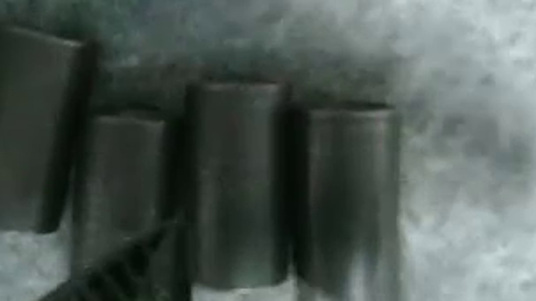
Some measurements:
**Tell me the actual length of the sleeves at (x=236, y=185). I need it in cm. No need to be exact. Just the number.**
3

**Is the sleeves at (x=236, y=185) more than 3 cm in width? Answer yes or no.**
No.

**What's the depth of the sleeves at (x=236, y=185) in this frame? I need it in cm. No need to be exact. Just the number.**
13

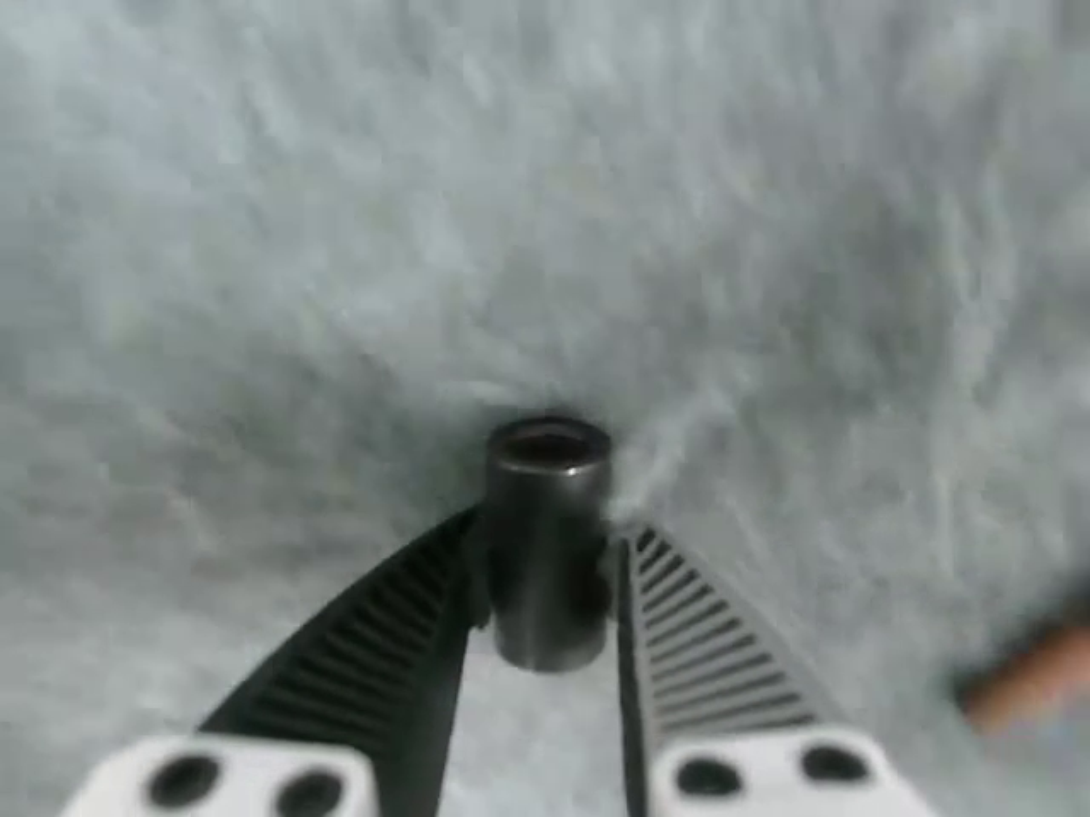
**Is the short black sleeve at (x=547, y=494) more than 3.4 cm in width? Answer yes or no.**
No.

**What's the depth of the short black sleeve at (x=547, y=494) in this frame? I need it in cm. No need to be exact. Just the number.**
10

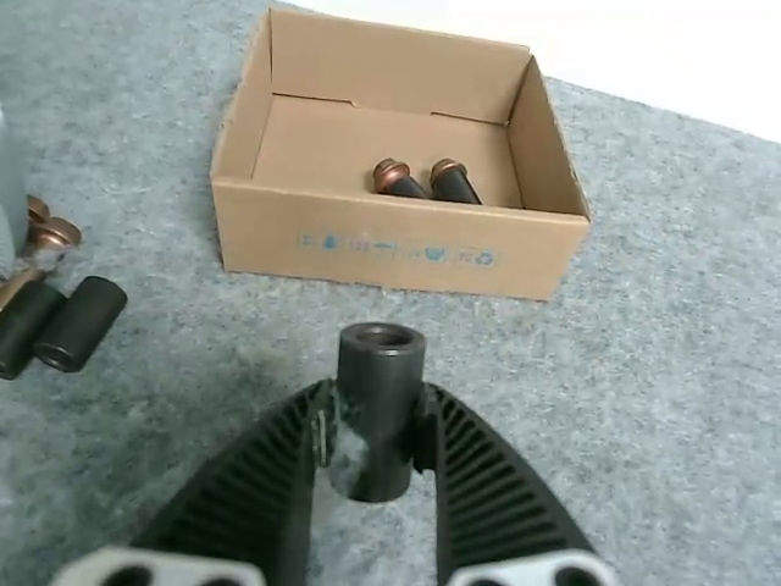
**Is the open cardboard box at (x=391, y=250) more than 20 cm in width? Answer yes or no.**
No.

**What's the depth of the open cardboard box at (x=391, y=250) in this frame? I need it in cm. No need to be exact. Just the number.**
23

